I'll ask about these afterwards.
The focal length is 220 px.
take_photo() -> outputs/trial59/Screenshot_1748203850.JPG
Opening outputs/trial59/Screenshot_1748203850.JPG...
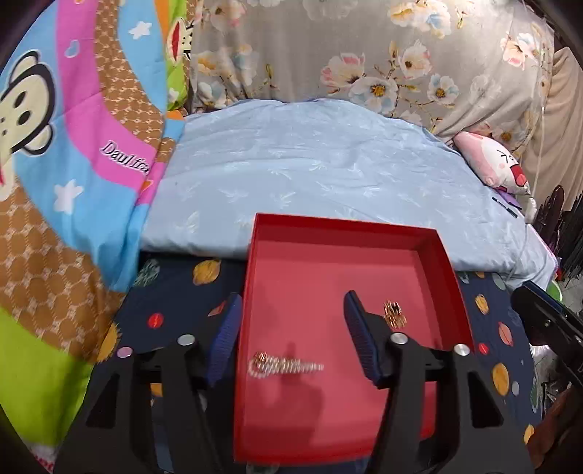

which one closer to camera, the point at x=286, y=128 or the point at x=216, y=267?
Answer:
The point at x=216, y=267.
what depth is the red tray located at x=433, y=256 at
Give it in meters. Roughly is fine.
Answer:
Roughly 0.26 m.
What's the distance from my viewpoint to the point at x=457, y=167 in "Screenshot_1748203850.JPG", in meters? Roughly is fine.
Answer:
Roughly 0.69 m.
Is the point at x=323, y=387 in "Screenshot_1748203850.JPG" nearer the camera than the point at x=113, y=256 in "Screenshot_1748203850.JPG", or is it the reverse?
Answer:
The point at x=323, y=387 in "Screenshot_1748203850.JPG".
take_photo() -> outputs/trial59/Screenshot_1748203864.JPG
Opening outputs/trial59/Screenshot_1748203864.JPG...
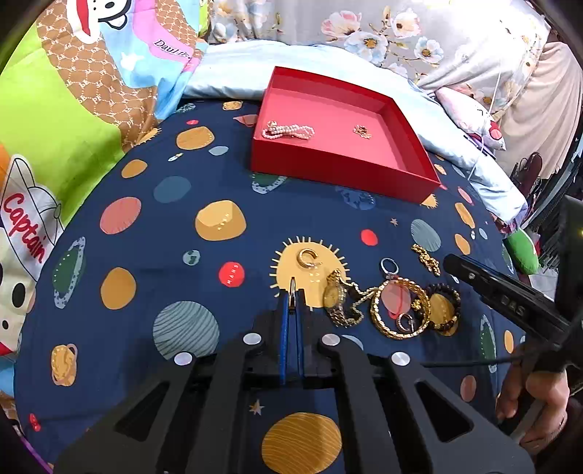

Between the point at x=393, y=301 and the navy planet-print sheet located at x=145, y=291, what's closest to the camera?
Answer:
The navy planet-print sheet located at x=145, y=291.
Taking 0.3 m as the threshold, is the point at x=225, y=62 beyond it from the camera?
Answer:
Yes.
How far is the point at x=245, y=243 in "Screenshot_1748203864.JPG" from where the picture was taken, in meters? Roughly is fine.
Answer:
Roughly 0.19 m.
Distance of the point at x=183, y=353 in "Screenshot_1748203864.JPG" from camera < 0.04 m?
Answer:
No.
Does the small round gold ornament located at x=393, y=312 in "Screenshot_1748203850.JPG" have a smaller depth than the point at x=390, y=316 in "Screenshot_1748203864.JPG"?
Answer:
No.
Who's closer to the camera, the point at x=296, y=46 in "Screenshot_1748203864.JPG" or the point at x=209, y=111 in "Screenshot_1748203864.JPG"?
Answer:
The point at x=209, y=111 in "Screenshot_1748203864.JPG".
